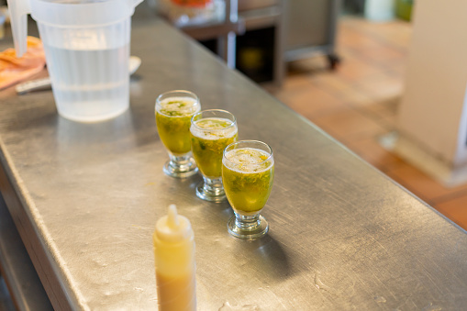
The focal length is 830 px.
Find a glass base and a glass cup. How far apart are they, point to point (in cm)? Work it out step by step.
Glass base: at (248, 227), depth: about 130.0 cm
Glass cup: at (248, 186), depth: about 123.4 cm
Offset across the image: about 6.6 cm
Depth offset = 130.0 - 123.4 = 6.6 cm
Straight-line distance = sqrt(offset across the image^2 + depth offset^2) = sqrt(6.6^2 + 6.6^2) = 9.3 cm
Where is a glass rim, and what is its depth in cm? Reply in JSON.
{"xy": [244, 141], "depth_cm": 129.6}
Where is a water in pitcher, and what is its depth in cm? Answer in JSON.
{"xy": [89, 82], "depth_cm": 160.9}
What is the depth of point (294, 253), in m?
1.250
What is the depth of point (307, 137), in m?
1.577
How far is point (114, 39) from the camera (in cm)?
158.4
